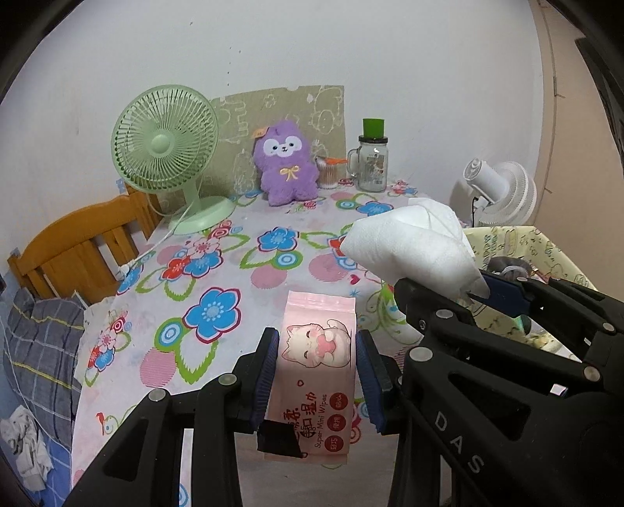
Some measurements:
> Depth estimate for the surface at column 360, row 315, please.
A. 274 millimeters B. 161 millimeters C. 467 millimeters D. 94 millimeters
A. 274 millimeters
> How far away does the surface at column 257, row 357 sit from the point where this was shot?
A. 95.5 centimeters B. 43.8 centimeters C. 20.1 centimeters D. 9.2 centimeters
D. 9.2 centimeters
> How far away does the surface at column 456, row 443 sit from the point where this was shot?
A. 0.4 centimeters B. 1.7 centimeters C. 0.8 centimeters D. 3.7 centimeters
D. 3.7 centimeters
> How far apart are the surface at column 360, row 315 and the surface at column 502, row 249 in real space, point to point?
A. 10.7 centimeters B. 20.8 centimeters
B. 20.8 centimeters
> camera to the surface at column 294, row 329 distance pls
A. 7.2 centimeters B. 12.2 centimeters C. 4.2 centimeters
B. 12.2 centimeters
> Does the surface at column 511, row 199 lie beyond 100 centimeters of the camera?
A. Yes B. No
B. No
